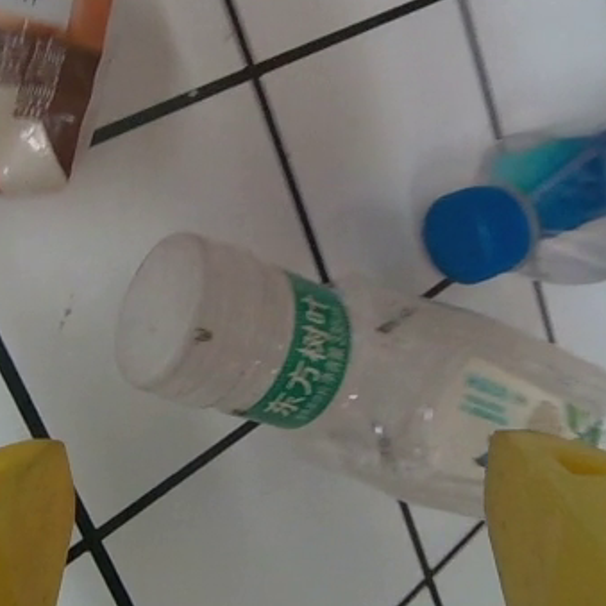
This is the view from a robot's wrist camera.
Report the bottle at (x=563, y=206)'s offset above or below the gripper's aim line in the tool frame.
3.2 centimetres down
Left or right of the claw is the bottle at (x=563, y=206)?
Right
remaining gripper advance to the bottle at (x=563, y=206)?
~14.5 centimetres
